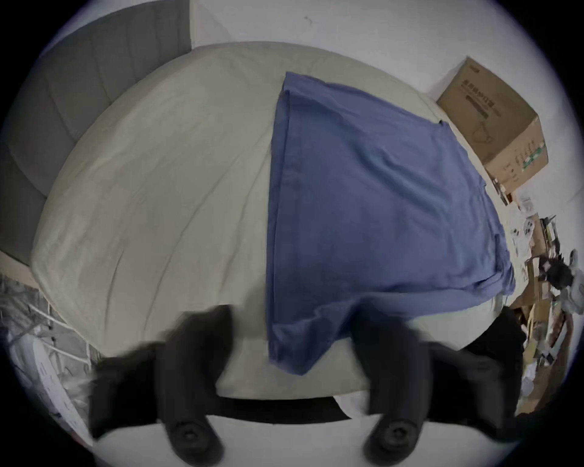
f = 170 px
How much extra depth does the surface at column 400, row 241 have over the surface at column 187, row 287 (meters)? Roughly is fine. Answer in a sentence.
The additional distance from the camera to the surface at column 400, row 241, beyond the surface at column 187, row 287, is 0.04 metres.
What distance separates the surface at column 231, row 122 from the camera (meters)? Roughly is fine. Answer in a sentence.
The surface at column 231, row 122 lies at roughly 0.19 metres from the camera.
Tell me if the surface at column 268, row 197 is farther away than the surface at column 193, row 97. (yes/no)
No
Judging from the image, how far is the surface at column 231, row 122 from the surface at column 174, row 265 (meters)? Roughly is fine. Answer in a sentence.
The estimated distance from the surface at column 174, row 265 to the surface at column 231, row 122 is 0.19 metres.
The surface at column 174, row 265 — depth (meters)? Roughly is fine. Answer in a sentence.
The camera depth at the surface at column 174, row 265 is 0.12 metres.
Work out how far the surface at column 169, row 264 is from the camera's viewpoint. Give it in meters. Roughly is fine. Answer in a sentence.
The surface at column 169, row 264 appears at a camera distance of 0.12 metres.
